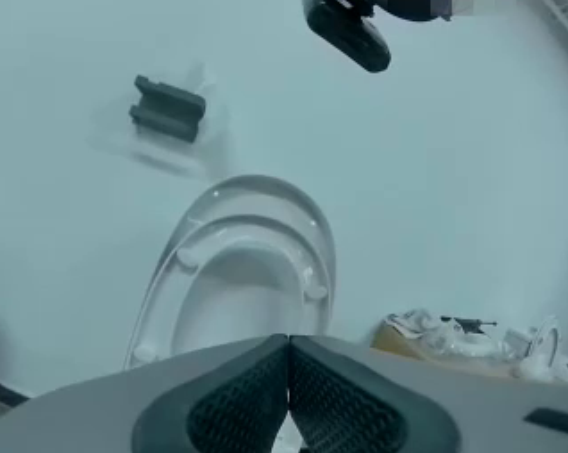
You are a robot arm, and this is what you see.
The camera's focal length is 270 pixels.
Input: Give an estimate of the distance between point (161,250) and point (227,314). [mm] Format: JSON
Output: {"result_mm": 278}
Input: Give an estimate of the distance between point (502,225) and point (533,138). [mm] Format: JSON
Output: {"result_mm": 504}
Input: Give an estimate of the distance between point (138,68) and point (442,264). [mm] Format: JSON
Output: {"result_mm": 1174}
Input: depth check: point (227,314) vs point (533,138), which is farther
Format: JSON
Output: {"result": "point (533,138)"}
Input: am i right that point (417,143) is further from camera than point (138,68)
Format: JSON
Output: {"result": true}
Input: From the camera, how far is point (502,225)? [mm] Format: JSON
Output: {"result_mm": 996}
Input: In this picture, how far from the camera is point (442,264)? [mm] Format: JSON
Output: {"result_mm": 927}
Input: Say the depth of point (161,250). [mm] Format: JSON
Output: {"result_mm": 684}
